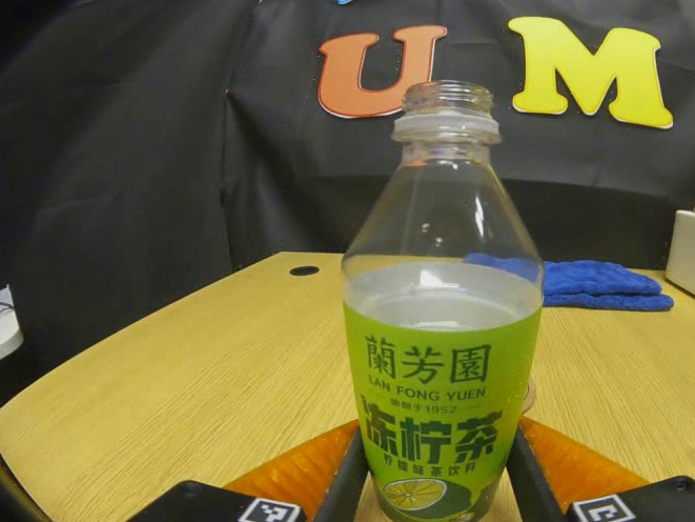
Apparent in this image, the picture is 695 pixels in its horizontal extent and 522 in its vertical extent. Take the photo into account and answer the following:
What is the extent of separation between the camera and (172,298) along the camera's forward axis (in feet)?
2.471

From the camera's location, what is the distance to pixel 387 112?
666mm

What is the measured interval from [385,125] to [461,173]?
65.6 cm

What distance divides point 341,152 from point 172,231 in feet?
1.473

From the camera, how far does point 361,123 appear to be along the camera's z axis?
27.19 inches

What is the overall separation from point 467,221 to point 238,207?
2.717 feet

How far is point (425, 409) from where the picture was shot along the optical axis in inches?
3.31

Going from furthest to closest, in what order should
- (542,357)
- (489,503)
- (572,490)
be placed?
(542,357) > (489,503) > (572,490)

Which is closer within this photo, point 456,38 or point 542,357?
point 542,357

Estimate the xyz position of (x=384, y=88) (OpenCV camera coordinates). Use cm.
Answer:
(5.5, -43.5, 65.9)

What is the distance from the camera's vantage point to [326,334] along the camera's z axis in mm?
368

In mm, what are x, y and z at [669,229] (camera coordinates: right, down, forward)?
(642, -96, 450)

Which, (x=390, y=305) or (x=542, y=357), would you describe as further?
(x=542, y=357)

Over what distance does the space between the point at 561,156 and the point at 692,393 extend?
0.546m

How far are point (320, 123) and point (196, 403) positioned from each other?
2.256ft

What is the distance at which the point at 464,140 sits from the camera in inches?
3.50

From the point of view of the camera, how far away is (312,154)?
0.741 m

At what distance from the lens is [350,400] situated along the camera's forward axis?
0.807ft

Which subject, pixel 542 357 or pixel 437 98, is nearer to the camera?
pixel 437 98

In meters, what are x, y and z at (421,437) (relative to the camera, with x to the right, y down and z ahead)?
(0.019, 0.060, 0.087)

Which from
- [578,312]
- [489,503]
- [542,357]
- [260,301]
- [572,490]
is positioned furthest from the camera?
[260,301]

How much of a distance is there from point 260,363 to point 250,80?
0.823 meters

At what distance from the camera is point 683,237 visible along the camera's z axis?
0.365 metres
